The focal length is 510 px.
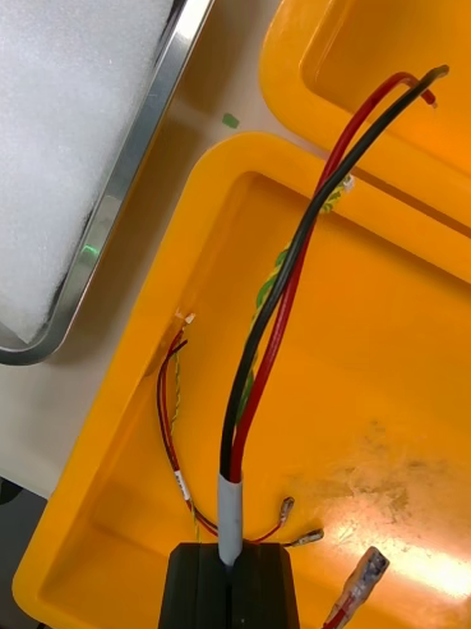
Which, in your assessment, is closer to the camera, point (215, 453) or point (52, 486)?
point (215, 453)

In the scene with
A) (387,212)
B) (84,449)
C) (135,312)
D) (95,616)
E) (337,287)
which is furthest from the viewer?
(95,616)

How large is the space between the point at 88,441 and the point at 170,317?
80 mm

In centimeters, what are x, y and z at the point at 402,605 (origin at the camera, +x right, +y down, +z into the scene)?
(11.4, 19.7, 34.0)

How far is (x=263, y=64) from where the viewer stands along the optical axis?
17.8 cm

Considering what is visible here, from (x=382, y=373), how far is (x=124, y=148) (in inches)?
7.10

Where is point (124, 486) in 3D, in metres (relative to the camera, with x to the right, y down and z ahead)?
(-0.074, 0.114, 0.334)

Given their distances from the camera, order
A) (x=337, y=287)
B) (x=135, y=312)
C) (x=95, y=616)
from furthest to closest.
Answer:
(x=95, y=616)
(x=337, y=287)
(x=135, y=312)

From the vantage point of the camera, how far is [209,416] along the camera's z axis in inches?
12.06

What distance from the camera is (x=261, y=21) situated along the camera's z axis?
234mm

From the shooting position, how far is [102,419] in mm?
241

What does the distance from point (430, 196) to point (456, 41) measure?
9.1 centimetres

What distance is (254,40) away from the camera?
238 millimetres

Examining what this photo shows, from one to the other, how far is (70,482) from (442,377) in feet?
0.680

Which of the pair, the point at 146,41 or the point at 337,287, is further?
the point at 337,287

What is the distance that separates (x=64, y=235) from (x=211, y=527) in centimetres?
20.8

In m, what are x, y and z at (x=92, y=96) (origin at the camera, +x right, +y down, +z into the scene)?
(-0.070, -0.107, 0.245)

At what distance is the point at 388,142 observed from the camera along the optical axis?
0.183 metres

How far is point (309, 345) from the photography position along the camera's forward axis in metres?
0.283

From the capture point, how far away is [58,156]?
25.7 cm

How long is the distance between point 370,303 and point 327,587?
0.205m

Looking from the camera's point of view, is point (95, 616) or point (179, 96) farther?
point (95, 616)

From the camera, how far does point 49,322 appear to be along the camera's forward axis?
26.8 cm
